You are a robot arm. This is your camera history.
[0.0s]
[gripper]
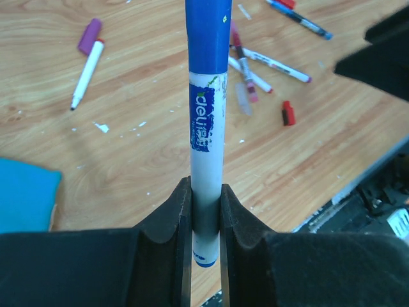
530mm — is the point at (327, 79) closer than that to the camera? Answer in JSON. {"result": true}
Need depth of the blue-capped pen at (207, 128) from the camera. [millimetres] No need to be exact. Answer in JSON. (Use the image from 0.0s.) {"result_mm": 98}
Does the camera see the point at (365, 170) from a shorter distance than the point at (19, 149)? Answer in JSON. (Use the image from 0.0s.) {"result": false}
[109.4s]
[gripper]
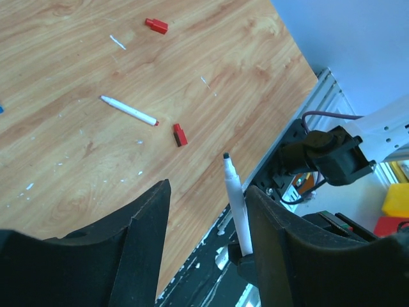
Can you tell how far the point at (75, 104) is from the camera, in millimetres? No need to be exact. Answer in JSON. {"result_mm": 309}
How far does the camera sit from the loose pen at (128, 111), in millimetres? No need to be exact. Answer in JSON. {"result_mm": 339}
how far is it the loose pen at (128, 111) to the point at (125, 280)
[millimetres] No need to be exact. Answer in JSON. {"result_mm": 294}
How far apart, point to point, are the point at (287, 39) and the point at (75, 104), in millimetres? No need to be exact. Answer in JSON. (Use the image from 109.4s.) {"result_mm": 480}
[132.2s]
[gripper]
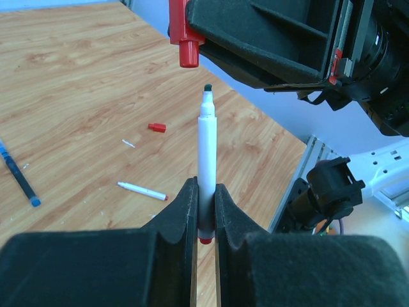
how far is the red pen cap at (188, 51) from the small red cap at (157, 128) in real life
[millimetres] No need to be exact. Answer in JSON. {"result_mm": 389}
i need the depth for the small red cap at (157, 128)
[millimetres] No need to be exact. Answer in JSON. {"result_mm": 489}
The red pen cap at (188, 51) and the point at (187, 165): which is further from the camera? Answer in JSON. {"result": "point at (187, 165)"}
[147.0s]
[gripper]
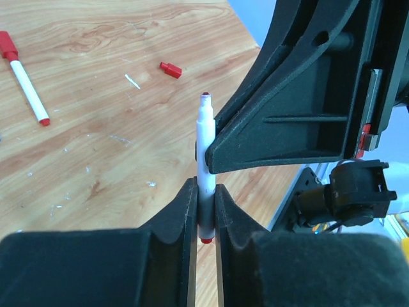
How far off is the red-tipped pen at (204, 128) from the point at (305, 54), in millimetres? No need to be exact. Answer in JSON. {"result_mm": 59}
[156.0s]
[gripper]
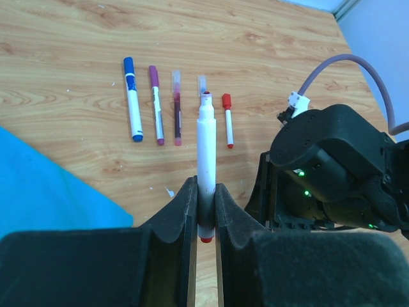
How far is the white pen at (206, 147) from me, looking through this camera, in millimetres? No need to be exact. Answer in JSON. {"result_mm": 120}
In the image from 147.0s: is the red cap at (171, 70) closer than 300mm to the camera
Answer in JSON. {"result": false}
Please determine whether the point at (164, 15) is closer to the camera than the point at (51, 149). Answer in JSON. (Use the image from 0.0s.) {"result": false}
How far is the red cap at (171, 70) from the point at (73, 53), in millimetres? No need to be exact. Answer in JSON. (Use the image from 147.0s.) {"result_mm": 133}
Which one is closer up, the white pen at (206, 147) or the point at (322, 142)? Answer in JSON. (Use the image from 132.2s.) {"result": "white pen at (206, 147)"}
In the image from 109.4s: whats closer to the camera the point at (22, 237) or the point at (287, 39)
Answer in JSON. {"result": "point at (22, 237)"}
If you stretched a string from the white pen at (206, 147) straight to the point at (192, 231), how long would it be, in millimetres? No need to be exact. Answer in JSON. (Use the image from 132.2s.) {"result_mm": 39}
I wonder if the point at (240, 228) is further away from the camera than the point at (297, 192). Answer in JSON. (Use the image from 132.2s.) {"result": false}
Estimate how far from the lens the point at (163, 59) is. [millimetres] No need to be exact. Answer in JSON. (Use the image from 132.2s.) {"result_mm": 662}
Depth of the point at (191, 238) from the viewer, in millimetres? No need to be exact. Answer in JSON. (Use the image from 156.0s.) {"result_mm": 100}
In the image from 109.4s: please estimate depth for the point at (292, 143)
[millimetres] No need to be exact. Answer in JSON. {"result_mm": 473}
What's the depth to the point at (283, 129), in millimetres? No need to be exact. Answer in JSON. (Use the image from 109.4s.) {"result_mm": 518}
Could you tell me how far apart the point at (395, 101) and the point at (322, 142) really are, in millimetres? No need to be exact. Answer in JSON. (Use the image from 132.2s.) {"result_mm": 545}
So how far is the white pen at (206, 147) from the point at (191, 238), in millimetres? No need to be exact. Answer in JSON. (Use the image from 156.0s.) {"result_mm": 42}
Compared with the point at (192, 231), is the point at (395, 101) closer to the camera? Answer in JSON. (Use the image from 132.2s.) {"result": false}
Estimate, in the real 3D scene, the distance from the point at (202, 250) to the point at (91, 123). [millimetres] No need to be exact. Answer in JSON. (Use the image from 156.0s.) {"result_mm": 235}
